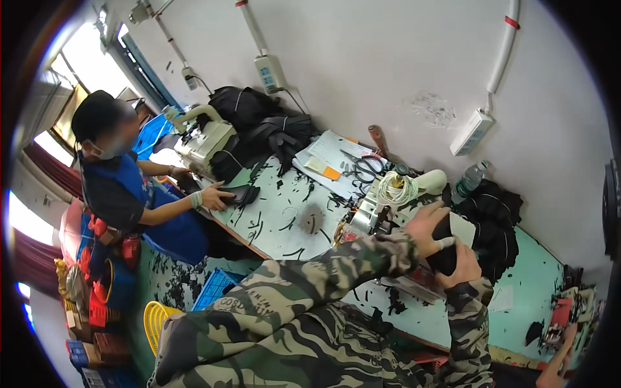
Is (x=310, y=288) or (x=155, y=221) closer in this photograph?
(x=310, y=288)

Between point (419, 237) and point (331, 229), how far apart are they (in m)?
0.354

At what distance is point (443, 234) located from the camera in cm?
34.8

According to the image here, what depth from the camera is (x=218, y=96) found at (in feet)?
2.802

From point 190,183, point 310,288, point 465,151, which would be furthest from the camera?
point 190,183

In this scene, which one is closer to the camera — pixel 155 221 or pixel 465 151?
pixel 465 151

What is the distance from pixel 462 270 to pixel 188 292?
1.957 metres

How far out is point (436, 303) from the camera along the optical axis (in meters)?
0.493

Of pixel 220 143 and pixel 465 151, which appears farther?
pixel 220 143

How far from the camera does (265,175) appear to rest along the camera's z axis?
79.4cm

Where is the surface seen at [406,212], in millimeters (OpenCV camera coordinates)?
(238, 8, 485)

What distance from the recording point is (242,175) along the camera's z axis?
0.828 metres

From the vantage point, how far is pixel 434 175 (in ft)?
1.315

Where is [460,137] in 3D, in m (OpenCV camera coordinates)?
(0.399, -0.198, 0.414)

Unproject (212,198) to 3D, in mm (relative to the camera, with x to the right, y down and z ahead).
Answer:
(-410, -46, 713)

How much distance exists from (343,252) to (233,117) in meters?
0.797

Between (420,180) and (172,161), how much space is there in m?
1.256

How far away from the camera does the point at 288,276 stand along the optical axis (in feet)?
0.948

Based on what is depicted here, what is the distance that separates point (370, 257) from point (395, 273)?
5.8 centimetres

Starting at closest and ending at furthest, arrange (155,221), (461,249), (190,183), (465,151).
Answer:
(461,249), (465,151), (155,221), (190,183)

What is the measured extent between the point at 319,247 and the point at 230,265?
3.859 feet

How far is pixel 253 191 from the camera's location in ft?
2.379

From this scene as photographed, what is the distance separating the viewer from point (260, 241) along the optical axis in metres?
0.674
